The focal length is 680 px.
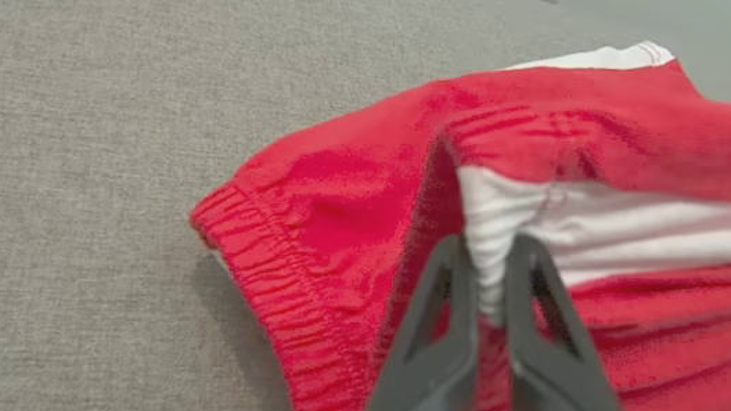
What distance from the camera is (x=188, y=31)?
300mm

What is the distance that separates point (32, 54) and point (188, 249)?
0.105 m

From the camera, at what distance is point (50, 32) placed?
28.0 centimetres

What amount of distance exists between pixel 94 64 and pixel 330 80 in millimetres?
87

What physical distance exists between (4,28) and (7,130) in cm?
5.8

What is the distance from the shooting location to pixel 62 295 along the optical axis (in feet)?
0.662

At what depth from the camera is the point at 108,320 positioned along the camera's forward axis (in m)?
0.199

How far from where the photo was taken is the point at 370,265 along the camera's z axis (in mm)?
194

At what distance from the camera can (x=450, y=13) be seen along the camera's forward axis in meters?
0.378

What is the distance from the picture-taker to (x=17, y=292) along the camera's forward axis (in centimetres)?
20.0

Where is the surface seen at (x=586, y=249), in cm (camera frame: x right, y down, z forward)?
(3.9, 0.8, 11.5)

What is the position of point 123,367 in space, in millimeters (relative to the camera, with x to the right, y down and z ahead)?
(-61, 42, 191)

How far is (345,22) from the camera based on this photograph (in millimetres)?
339

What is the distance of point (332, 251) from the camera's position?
0.198 meters

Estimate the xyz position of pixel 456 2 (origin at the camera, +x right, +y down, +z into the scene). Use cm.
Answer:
(5.3, -11.8, 39.4)

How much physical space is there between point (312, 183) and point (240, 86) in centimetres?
9.2
